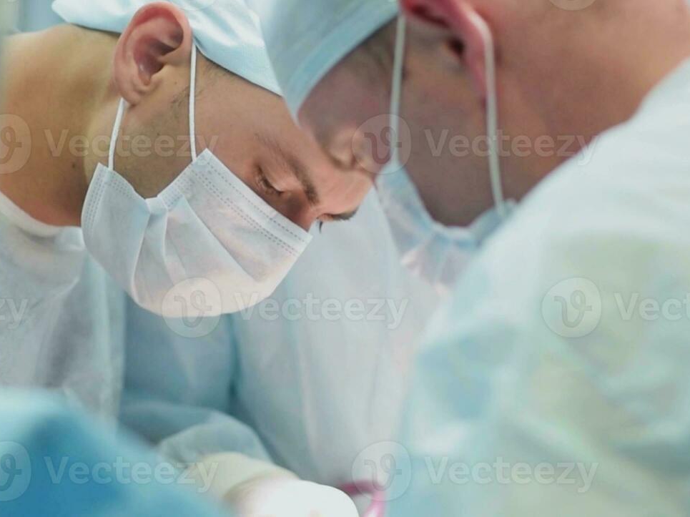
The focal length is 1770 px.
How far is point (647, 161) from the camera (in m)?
0.76
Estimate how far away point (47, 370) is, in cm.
139.4
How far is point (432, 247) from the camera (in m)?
0.94
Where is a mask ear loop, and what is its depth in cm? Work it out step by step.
Location: (493, 120)
Opposite edges: (483, 21), (500, 214)
Apparent size = √((500 − 483)² + (214 − 21)²) = 194 px
Physical size ≈ 9.6 cm
Distance = focal length × physical size / apparent size = 1770 × 9.6 / 194 = 87.6 cm
